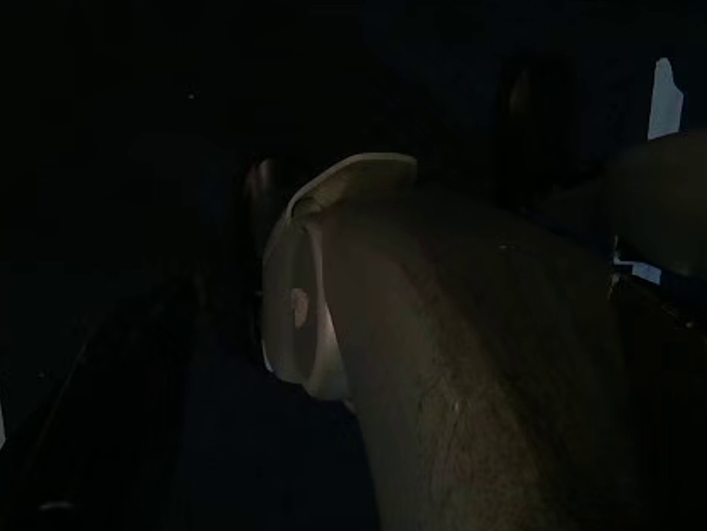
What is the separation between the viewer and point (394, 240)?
172 millimetres

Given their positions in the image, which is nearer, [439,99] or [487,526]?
[487,526]

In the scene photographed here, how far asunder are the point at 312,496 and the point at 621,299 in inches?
22.14

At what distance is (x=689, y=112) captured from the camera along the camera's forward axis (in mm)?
628

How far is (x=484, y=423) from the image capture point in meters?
0.107

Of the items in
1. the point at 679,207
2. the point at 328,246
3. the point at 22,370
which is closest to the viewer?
the point at 328,246

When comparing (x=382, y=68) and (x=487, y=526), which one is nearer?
(x=487, y=526)

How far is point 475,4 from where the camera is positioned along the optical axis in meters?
0.552

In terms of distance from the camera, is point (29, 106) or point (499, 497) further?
point (29, 106)

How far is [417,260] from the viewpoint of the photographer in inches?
6.09

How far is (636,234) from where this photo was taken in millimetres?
433

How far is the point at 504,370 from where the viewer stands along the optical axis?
0.117 meters

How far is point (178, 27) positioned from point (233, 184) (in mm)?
124

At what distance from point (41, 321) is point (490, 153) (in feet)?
1.283

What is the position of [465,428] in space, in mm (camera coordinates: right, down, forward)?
(18, 26, 109)

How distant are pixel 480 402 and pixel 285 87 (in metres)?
0.456

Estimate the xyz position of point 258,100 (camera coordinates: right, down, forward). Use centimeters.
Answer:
(-7.4, -12.9, 53.0)

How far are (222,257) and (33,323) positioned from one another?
153 mm

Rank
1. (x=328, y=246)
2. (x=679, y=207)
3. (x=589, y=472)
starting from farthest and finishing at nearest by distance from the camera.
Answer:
1. (x=679, y=207)
2. (x=328, y=246)
3. (x=589, y=472)

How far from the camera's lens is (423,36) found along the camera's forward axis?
0.547 metres

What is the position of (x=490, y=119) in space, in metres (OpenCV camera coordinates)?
(0.118, -0.126, 0.580)

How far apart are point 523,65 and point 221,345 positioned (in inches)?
13.71

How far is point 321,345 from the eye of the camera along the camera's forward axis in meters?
0.270
